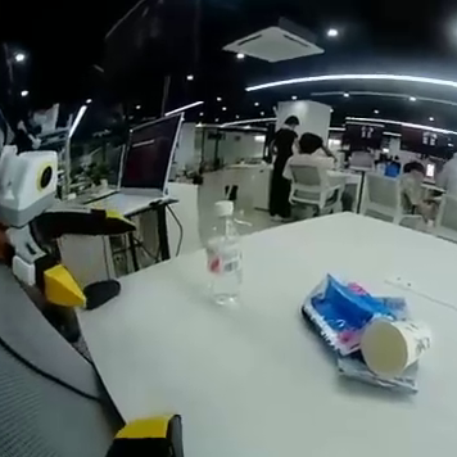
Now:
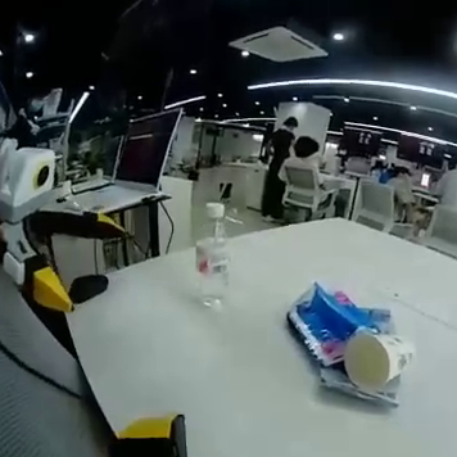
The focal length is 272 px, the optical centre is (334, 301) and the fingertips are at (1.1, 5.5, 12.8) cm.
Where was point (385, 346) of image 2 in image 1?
[402, 332]
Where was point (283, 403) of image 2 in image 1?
[301, 394]
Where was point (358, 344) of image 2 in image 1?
[375, 332]
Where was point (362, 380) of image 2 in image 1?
[380, 368]
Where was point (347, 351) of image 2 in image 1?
[363, 339]
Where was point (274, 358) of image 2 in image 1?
[289, 351]
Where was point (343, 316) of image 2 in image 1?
[358, 305]
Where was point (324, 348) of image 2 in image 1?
[340, 338]
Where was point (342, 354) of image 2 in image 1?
[358, 343]
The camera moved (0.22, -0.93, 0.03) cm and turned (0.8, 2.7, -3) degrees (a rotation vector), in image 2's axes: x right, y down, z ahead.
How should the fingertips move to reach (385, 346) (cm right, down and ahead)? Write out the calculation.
In image 1: (402, 332)
Lens distortion: small
With the camera's turn undone = (402, 332) rotated by (-0.8, -2.7, 3) degrees = (387, 339)
Disparity in y = 339 - 346 = -7 px, too small to triangulate
Depth by eye ≈ 31.0 cm
Right of the camera ≈ 5.9 cm
Down from the camera ≈ 5.3 cm
Offset = (right, down, depth) - fingertips = (5.9, 5.3, 31.0) - (1.1, 5.5, 12.8) = (4.8, -0.2, 18.2) cm
Would closing now pinch that exact spot? no
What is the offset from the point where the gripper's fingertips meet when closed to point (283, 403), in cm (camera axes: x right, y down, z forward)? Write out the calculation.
In image 1: (301, 394)
Lens distortion: small
With the camera's turn undone = (301, 394) rotated by (-0.8, -2.7, 3) degrees = (283, 397)
Disparity in y = 397 - 403 = -6 px, too small to triangulate
Depth by eye ≈ 31.1 cm
Right of the camera ≈ -6.3 cm
Down from the camera ≈ 12.5 cm
Offset = (right, down, depth) - fingertips = (-6.3, 12.5, 31.1) - (1.1, 5.5, 12.8) = (-7.4, 7.0, 18.3) cm
Would closing now pinch that exact spot? no
